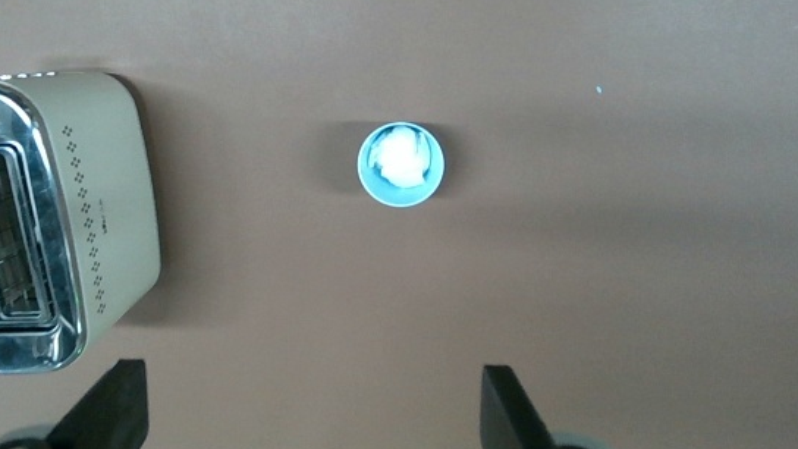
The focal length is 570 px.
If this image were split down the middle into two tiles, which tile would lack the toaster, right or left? Right
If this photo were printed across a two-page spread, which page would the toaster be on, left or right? Left
